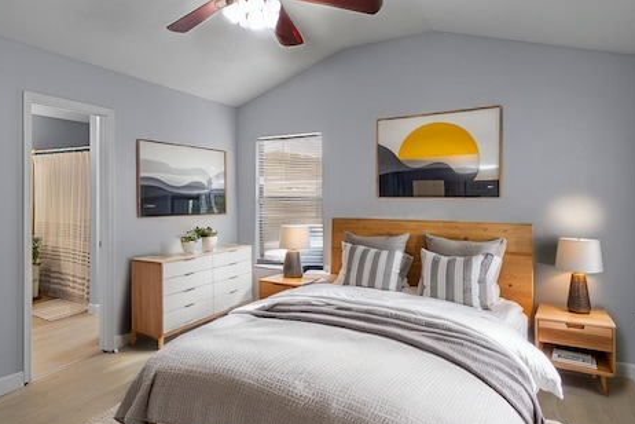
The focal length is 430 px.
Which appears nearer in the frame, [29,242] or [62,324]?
[29,242]

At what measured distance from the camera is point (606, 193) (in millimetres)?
3376

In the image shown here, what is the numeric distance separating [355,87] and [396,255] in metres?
1.81

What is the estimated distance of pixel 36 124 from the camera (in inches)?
215

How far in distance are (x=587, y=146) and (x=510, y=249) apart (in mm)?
962

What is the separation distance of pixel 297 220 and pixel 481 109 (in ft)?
6.99

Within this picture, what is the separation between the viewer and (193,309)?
4.02 meters

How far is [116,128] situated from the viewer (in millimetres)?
3668

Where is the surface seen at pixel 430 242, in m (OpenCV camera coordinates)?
(0.93, 0.25, 3.64)

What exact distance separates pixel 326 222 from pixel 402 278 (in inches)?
45.1

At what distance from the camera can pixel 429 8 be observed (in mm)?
3388

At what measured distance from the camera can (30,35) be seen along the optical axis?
9.40ft

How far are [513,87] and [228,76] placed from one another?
2593 millimetres

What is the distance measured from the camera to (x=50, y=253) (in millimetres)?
5327

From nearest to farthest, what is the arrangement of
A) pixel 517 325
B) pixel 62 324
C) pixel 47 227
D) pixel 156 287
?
1. pixel 517 325
2. pixel 156 287
3. pixel 62 324
4. pixel 47 227

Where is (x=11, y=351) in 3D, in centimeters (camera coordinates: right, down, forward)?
(-216, 99, 293)

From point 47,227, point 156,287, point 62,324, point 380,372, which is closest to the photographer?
point 380,372

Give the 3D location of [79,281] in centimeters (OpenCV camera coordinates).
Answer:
(-292, 85, 510)

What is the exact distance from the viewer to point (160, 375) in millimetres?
2083

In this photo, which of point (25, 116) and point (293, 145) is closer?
point (25, 116)

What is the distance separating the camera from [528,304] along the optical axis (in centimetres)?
345

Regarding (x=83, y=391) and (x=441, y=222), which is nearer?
(x=83, y=391)

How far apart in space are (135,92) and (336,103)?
195 cm
